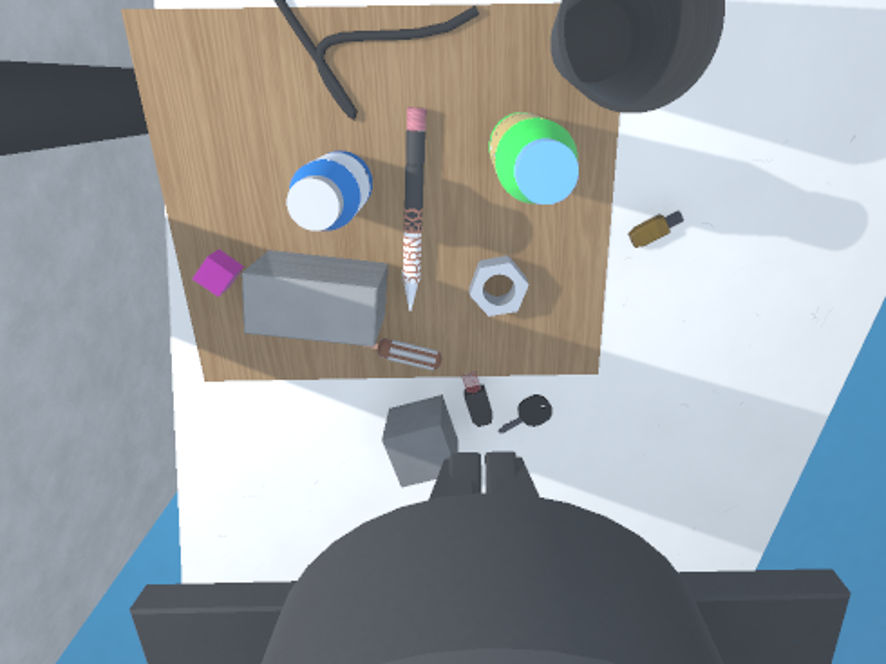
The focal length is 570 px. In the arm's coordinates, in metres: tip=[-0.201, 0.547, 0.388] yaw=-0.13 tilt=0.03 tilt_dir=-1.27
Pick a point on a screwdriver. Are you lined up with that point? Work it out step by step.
Screwdriver: at (407, 353)
Where the gripper would land: (469, 210)
Offset right in the picture ≈ -0.053 m
Offset up in the picture ≈ -0.107 m
Picture right, in the arm's axes = (cos(yaw), sin(yaw)) = (cos(-0.13), sin(-0.13)) = (0.992, -0.130)
Picture up, in the arm's axes = (-sin(yaw), cos(yaw)) = (0.130, 0.992)
Move = offset right × picture right + offset up × picture up = -0.053 × (0.992, -0.130) + (-0.107) × (0.130, 0.992) = (-0.066, -0.099) m
Target = tip + move = (-0.201, 0.547) + (-0.066, -0.099) = (-0.267, 0.448) m
Length of the move = √((-0.066)² + (-0.099)²) = 0.119 m
Lined up (within 0.02 m)? 0.119 ≥ 0.02, so no
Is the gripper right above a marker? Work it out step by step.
Marker: at (413, 199)
Where the gripper would land: (469, 210)
Offset right in the picture ≈ -0.040 m
Offset up in the picture ≈ 0.011 m
Picture right, in the arm's axes = (cos(yaw), sin(yaw)) = (cos(-0.13), sin(-0.13)) = (0.992, -0.130)
Picture up, in the arm's axes = (-sin(yaw), cos(yaw)) = (0.130, 0.992)
Move = offset right × picture right + offset up × picture up = -0.040 × (0.992, -0.130) + 0.011 × (0.130, 0.992) = (-0.038, 0.016) m
Target = tip + move = (-0.201, 0.547) + (-0.038, 0.016) = (-0.239, 0.563) m
Length of the move = √((-0.038)² + 0.016²) = 0.041 m
Lined up (within 0.02 m)? 0.041 ≥ 0.02, so no
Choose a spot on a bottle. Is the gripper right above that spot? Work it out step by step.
Bottle: at (537, 163)
Where the gripper would land: (469, 210)
Offset right in the picture ≈ 0.033 m
Offset up in the picture ≈ 0.048 m
Picture right, in the arm's axes = (cos(yaw), sin(yaw)) = (cos(-0.13), sin(-0.13)) = (0.992, -0.130)
Picture up, in the arm's axes = (-sin(yaw), cos(yaw)) = (0.130, 0.992)
Move = offset right × picture right + offset up × picture up = 0.033 × (0.992, -0.130) + 0.048 × (0.130, 0.992) = (0.039, 0.043) m
Target = tip + move = (-0.201, 0.547) + (0.039, 0.043) = (-0.162, 0.590) m
Length of the move = √(0.039² + 0.043²) = 0.058 m
Lined up (within 0.02 m)? 0.058 ≥ 0.02, so no
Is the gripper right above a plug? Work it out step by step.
Plug: at (653, 228)
Where the gripper would land: (469, 210)
Offset right in the picture ≈ 0.134 m
Offset up in the picture ≈ -0.017 m
Picture right, in the arm's axes = (cos(yaw), sin(yaw)) = (cos(-0.13), sin(-0.13)) = (0.992, -0.130)
Picture up, in the arm's axes = (-sin(yaw), cos(yaw)) = (0.130, 0.992)
Move = offset right × picture right + offset up × picture up = 0.134 × (0.992, -0.130) + (-0.017) × (0.130, 0.992) = (0.131, -0.034) m
Target = tip + move = (-0.201, 0.547) + (0.131, -0.034) = (-0.070, 0.513) m
Length of the move = √(0.131² + (-0.034)²) = 0.135 m
Lined up (within 0.02 m)? 0.135 ≥ 0.02, so no
